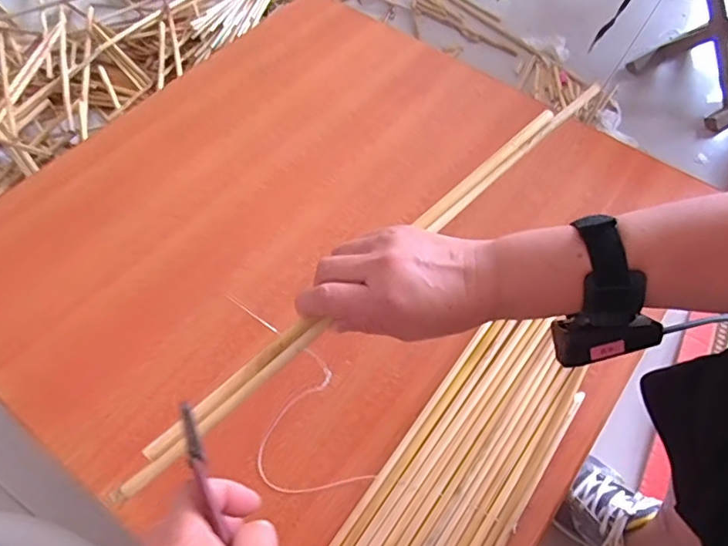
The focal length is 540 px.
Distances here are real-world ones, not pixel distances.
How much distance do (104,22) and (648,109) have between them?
1.163 m

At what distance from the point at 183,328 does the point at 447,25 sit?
972 millimetres

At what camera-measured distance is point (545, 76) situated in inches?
44.07

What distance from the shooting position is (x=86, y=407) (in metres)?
0.530

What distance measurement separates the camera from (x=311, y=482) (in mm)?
498

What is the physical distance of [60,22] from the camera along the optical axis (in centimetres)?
121.3

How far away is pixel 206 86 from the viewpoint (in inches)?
31.08

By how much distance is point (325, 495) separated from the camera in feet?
1.616

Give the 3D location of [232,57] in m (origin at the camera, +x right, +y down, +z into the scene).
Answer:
(-0.193, -0.319, 0.821)

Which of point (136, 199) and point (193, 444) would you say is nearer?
point (193, 444)

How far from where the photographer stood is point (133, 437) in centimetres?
52.1

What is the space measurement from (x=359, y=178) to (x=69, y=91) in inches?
27.13

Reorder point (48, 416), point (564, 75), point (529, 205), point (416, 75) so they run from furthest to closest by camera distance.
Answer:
point (564, 75), point (416, 75), point (529, 205), point (48, 416)

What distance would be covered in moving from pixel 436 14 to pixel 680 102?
0.569 meters

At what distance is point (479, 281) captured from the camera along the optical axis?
0.350 metres

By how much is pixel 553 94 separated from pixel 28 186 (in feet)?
3.054

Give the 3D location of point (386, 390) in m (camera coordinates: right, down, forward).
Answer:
(0.024, 0.118, 0.543)

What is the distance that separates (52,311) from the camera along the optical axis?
0.582m

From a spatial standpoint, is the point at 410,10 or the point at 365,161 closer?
the point at 365,161

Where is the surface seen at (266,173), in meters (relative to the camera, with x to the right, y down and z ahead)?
(-0.121, -0.125, 0.693)

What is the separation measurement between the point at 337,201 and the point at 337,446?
0.296 metres

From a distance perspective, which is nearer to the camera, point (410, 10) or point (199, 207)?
point (199, 207)

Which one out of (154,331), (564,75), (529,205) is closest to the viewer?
(154,331)
